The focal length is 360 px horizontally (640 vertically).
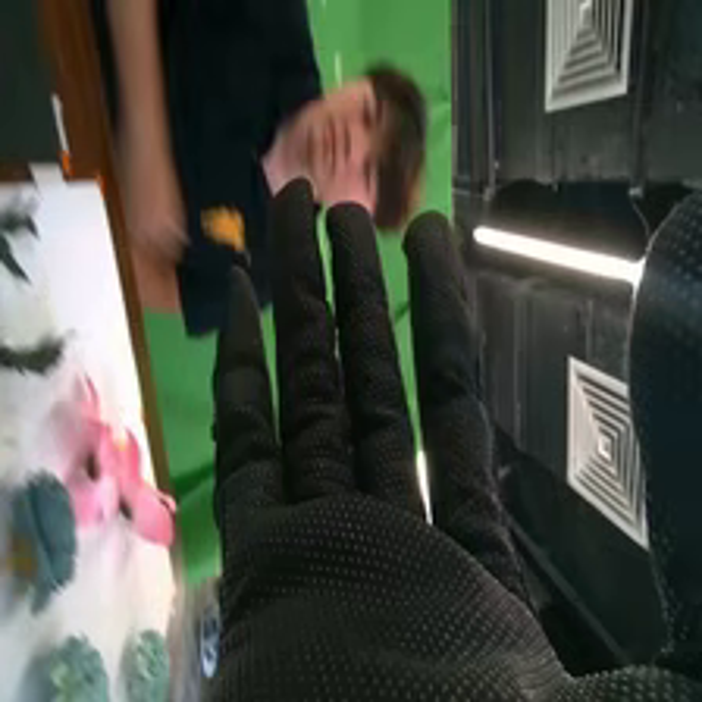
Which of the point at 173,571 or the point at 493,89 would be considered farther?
the point at 493,89

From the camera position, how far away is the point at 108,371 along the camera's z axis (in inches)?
13.35

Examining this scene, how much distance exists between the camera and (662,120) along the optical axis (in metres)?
1.631

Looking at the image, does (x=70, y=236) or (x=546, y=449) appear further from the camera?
(x=546, y=449)

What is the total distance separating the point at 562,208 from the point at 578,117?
303 mm

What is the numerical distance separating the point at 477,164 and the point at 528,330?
816 mm

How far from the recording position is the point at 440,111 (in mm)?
1446

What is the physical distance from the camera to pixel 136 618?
0.346 metres

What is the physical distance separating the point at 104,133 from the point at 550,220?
7.870ft

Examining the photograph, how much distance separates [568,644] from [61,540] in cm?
346.6

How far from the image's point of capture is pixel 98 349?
1.064 ft

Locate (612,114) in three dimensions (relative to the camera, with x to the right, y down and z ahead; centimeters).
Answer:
(132.3, -67.6, 179.7)

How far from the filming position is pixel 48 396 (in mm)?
247

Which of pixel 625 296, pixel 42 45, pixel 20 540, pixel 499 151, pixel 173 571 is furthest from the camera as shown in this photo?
pixel 499 151

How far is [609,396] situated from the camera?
6.447ft

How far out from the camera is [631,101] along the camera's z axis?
1.712 metres

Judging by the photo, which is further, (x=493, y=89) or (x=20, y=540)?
(x=493, y=89)

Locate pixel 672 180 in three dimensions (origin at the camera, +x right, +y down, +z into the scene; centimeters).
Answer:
(147.9, -44.2, 163.5)

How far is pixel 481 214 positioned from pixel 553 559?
1.622 m

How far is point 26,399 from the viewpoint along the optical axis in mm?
226

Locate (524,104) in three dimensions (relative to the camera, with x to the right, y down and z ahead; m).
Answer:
(1.099, -0.885, 2.268)

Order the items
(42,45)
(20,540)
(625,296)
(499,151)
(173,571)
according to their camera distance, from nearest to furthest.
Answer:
(20,540)
(42,45)
(173,571)
(625,296)
(499,151)

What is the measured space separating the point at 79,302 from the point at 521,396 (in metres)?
2.696
